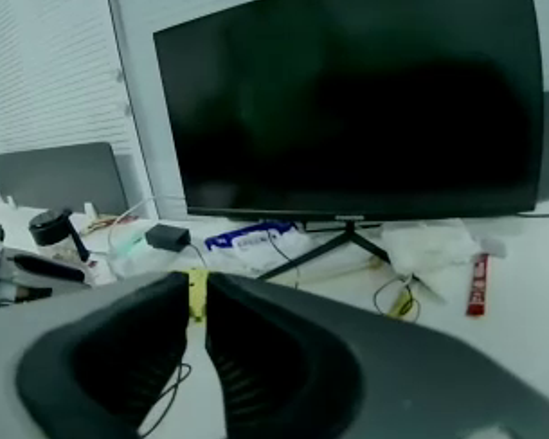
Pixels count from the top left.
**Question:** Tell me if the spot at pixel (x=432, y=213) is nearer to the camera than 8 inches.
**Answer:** No

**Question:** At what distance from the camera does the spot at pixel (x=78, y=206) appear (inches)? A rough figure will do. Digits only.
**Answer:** 30

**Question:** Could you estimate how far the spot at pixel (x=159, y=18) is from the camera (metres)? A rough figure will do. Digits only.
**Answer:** 0.48

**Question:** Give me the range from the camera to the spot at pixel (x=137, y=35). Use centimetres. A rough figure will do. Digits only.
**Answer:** 50

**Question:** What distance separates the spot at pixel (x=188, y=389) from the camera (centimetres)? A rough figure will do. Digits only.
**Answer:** 34

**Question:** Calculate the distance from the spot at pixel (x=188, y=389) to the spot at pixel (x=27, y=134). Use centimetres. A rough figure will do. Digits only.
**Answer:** 101

